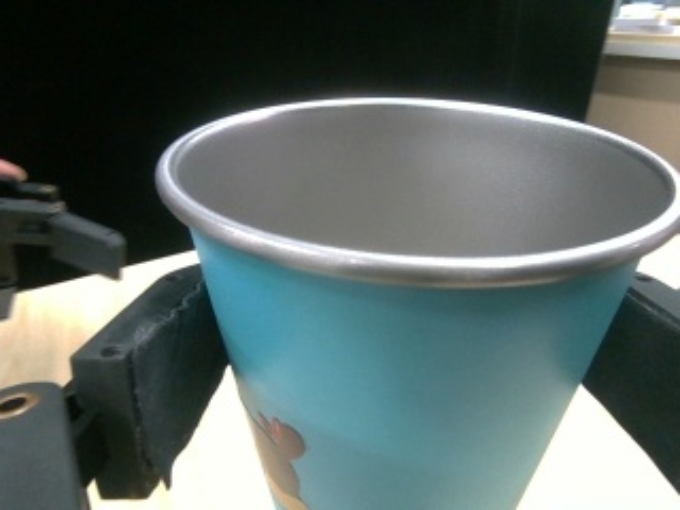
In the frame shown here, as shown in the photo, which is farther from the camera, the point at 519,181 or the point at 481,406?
the point at 519,181

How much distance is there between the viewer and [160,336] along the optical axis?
0.07 meters

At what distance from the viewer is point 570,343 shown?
0.06 metres

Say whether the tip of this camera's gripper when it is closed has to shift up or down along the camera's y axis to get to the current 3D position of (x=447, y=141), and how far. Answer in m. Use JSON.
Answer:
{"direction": "up", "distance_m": 0.035}

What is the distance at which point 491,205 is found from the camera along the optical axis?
110mm

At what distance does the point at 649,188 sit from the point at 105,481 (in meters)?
0.10

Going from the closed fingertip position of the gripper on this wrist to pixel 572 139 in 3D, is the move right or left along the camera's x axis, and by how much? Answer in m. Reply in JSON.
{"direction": "right", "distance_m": 0.033}

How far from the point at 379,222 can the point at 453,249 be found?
21 millimetres

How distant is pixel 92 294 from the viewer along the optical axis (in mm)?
362

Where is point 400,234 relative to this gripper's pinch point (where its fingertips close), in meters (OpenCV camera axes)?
(0.003, -0.012, 0.015)

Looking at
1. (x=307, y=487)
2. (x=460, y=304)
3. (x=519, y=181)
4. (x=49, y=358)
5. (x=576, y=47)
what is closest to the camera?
(x=460, y=304)

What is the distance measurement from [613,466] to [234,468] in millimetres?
179

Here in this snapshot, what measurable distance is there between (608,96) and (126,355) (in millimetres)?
1873

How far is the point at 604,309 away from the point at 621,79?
71.29 inches

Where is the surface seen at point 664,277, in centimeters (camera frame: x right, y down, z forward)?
(25.4, 1.8, 35.0)

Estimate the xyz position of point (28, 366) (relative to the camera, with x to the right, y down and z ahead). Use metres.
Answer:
(-0.193, 0.069, 0.293)

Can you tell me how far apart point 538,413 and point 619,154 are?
48mm

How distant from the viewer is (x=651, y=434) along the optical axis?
74mm

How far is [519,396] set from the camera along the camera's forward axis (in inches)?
2.38

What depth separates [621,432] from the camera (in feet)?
0.75

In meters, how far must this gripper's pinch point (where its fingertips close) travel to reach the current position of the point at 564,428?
0.18

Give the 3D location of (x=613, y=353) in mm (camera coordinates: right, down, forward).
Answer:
(50, 18, 82)

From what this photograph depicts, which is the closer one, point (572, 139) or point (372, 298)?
point (372, 298)

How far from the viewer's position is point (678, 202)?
60 mm

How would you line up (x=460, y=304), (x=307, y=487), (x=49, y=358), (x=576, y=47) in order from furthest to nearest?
1. (x=576, y=47)
2. (x=49, y=358)
3. (x=307, y=487)
4. (x=460, y=304)

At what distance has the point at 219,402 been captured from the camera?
10.27 inches

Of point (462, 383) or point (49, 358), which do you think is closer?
point (462, 383)
